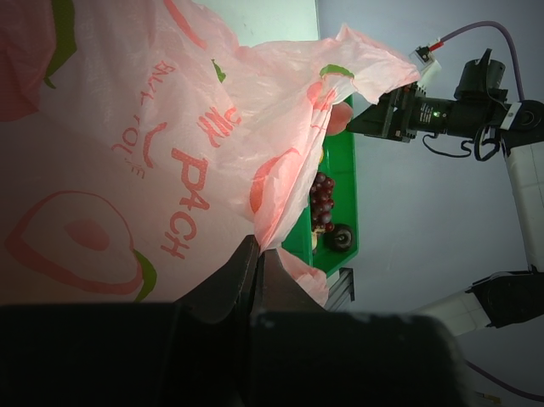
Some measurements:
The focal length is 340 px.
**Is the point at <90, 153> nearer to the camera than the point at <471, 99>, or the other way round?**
the point at <90, 153>

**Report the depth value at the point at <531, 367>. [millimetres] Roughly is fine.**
around 708 mm

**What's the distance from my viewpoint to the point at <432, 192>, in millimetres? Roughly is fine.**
around 738 mm

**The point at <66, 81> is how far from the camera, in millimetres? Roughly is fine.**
around 215 mm

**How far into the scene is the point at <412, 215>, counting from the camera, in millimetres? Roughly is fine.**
around 770 mm

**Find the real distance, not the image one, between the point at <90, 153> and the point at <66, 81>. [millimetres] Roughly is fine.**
around 48 mm

